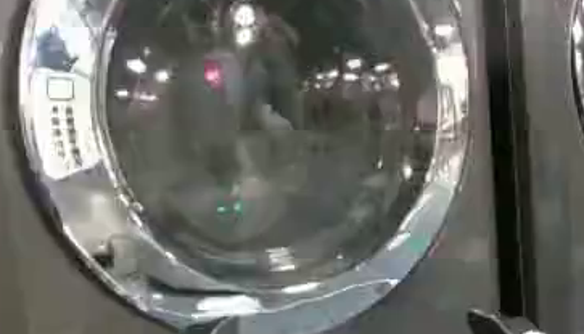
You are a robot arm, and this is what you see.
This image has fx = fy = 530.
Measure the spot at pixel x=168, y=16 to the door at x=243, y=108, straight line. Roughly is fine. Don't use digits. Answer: Fourteen centimetres
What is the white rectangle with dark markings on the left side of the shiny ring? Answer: It looks like a label or sticker with printing on it.
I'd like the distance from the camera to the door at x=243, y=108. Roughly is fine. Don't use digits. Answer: Sixty-eight centimetres
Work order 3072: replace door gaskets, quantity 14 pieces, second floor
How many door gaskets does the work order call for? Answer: 14 pieces
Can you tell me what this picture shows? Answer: It is a blurry close-up of a grey front-loading washer or dryer with a round glass door in a shiny metal rim, with lights reflected in the glass and the edge of a similar machine to the right.
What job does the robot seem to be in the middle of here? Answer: Probably doing laundry
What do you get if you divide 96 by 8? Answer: Dividing 96 by 8 gives 12.
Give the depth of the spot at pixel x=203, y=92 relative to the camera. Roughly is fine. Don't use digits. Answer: Sixty-seven centimetres
